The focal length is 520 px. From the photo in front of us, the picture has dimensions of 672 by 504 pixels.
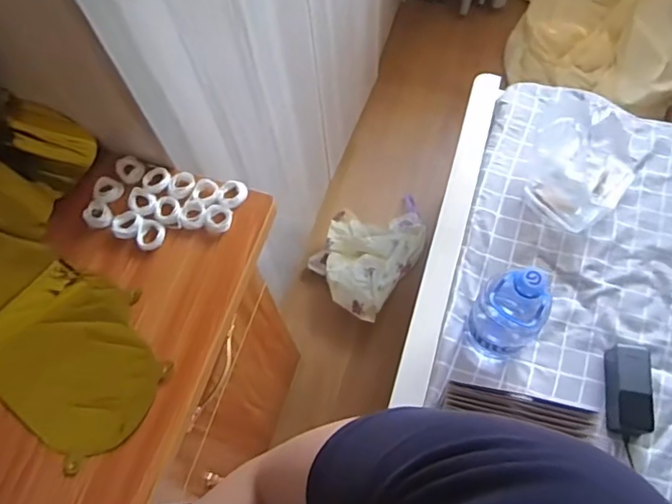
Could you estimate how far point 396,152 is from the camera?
58.78 inches

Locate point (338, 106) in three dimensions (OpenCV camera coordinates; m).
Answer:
(0.007, -0.344, 1.243)

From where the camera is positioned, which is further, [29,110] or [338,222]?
[338,222]

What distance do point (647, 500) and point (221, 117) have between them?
24.87 inches

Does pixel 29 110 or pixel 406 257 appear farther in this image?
pixel 406 257

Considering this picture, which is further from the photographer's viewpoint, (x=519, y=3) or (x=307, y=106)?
(x=519, y=3)

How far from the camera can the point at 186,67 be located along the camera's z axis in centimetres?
58.6

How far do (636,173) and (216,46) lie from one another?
0.78 m

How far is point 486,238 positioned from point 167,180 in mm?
557

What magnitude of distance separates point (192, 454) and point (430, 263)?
48.7 cm

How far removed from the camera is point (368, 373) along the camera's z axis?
119.2 centimetres

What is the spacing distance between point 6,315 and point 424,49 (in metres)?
1.53

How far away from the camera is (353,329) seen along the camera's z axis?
1317 millimetres

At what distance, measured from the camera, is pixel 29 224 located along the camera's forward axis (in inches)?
22.95

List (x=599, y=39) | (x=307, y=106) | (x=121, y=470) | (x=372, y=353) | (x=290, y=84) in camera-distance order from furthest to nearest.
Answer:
(x=599, y=39) → (x=372, y=353) → (x=307, y=106) → (x=290, y=84) → (x=121, y=470)

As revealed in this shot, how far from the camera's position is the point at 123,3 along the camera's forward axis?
1.517ft

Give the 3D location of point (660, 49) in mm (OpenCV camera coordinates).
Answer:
(868, -540, 1346)

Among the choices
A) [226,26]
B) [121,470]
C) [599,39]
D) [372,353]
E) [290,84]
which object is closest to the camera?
[121,470]

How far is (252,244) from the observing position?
56.2 centimetres

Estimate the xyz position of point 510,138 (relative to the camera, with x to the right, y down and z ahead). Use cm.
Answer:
(33.9, -21.9, 99.4)

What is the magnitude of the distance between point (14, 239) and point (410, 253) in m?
0.90

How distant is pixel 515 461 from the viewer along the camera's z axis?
0.695ft

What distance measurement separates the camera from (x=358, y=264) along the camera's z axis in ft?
4.15
